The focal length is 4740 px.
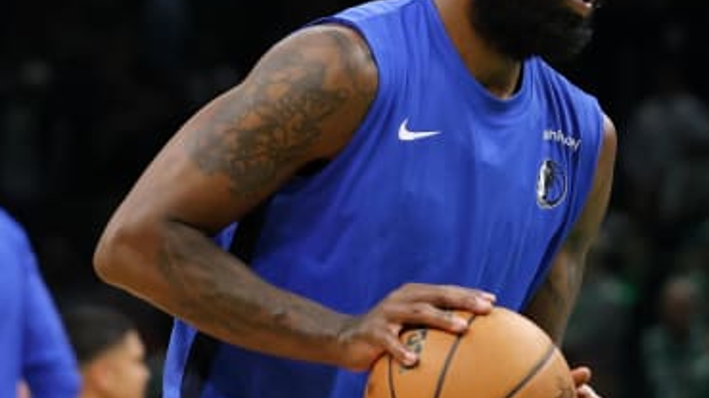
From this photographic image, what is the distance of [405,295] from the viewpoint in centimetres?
782

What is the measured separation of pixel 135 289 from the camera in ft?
27.0

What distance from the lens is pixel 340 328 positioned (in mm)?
7913

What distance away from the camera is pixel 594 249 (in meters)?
28.9

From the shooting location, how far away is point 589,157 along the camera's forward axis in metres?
9.37

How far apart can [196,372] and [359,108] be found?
643 millimetres

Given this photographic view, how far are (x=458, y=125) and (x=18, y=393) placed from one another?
20.3 ft

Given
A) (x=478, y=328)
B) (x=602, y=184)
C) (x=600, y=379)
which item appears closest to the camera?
(x=478, y=328)

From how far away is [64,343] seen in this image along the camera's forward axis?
1472 centimetres

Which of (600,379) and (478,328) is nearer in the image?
(478,328)

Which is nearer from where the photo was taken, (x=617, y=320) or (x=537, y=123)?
(x=537, y=123)

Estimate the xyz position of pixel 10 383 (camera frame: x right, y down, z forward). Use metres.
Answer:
(-1.04, 0.56, 14.35)

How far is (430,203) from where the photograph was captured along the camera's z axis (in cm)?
854

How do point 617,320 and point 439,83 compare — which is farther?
point 617,320

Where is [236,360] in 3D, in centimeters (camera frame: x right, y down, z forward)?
(-21, 29, 859)

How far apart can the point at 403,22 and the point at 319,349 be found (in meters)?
1.03

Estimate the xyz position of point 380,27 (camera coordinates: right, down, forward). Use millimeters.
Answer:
(47, -311, 8599)

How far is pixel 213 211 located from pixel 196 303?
196 mm

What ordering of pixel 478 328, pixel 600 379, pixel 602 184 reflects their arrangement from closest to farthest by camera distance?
pixel 478 328 → pixel 602 184 → pixel 600 379

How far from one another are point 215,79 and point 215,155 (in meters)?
24.3

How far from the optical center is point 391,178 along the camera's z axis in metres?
8.48

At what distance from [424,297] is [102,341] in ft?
30.8

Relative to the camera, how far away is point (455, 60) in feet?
28.9
